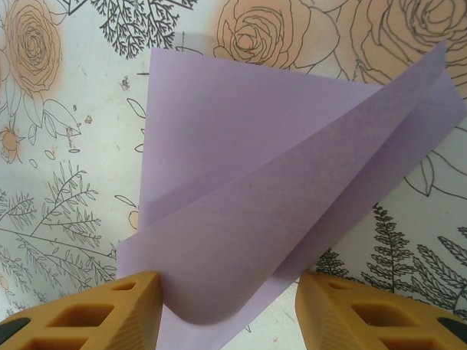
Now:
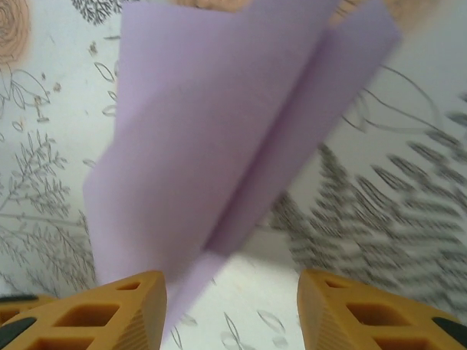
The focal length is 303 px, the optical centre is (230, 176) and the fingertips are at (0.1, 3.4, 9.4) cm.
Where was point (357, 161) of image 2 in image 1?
[419, 229]
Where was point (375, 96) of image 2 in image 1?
[446, 160]
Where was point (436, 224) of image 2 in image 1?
out of view
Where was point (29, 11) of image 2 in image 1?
[60, 41]
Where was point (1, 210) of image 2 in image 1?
[35, 233]
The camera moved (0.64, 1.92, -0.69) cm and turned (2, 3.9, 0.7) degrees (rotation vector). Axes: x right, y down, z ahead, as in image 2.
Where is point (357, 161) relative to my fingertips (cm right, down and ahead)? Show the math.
In image 1: (419, 229)
Lens distortion: small
Corrected for the turn = (419, 229) rotated by (-2, -3.9, -0.7) degrees = (393, 236)
Shift in y = 236 - 161 = 75 px
Pixels from centre = 236 - 176 = 60 px
Depth = (focal length · move down - pixels from centre · move ahead) / shift = (303 · 1.92 - 60 · (-0.69)) / 75 = (581.76 - (-41.4)) / 75 = 623.16 / 75 = 8.3 cm
Right of the camera = (x - centre x) · depth / focal length = (357 - 230) · 8.3 / 303 = 3.5 cm
Down from the camera = (y - centre y) · depth / focal length = (161 - 176) · 8.3 / 303 = -0.4 cm
From the fingertips = (right, down, depth) - fingertips = (3.5, -0.4, 8.3) - (0.1, 3.4, 9.4) = (3.4, -3.8, -1.1) cm
Between the fingers? no
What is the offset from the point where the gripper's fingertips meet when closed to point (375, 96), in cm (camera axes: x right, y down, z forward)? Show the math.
In image 1: (446, 160)
Lens distortion: small
Corrected for the turn = (446, 160) rotated by (-2, -3.9, -0.7) degrees = (416, 169)
Shift in y = 169 - 96 = 73 px
Pixels from centre = 169 - 176 = -7 px
Depth = (focal length · move down - pixels from centre · move ahead) / shift = (303 · 1.92 - (-7) · (-0.69)) / 73 = (581.76 - 4.83) / 73 = 576.93 / 73 = 7.9 cm
Right of the camera = (x - centre x) · depth / focal length = (375 - 230) · 7.9 / 303 = 3.8 cm
Down from the camera = (y - centre y) · depth / focal length = (96 - 176) · 7.9 / 303 = -2.1 cm
From the fingertips = (right, down, depth) - fingertips = (3.8, -2.1, 7.9) - (0.1, 3.4, 9.4) = (3.7, -5.5, -1.5) cm
Between the fingers? no
